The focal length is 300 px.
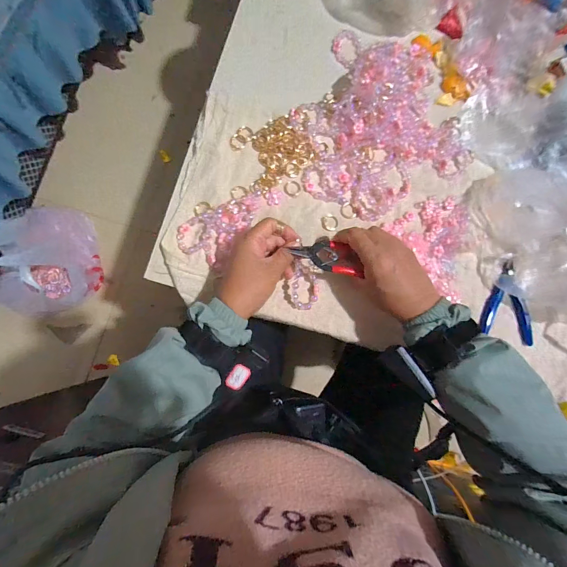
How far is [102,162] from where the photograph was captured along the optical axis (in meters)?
0.947

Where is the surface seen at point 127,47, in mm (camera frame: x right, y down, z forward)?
(-484, -732, 944)

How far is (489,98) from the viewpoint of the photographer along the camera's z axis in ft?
1.500

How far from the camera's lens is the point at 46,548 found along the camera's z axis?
0.514ft

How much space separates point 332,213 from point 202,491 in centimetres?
35.1

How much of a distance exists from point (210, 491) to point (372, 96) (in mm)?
480

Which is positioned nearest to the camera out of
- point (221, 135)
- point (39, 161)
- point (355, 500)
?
point (355, 500)

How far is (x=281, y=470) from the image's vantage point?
0.259 metres

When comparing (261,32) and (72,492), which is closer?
(72,492)

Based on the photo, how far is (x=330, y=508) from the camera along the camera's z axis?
235 mm

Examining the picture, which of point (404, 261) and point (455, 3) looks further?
point (455, 3)

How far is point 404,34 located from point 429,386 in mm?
511

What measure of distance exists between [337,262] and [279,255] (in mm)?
92

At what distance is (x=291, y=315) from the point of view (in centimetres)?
41.4

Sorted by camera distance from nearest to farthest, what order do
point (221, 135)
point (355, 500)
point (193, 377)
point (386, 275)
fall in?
point (355, 500) < point (193, 377) < point (386, 275) < point (221, 135)

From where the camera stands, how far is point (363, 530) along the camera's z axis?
21.0cm

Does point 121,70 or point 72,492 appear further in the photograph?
point 121,70

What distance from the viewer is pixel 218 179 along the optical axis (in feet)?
1.362

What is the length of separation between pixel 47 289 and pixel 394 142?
0.883 m

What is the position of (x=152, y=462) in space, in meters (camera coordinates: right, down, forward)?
(-0.104, 0.142, 0.242)

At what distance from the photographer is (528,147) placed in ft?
1.454

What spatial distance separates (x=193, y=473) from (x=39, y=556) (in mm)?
114

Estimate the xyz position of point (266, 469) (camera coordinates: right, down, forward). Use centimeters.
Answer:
(-1.4, 15.7, 25.7)
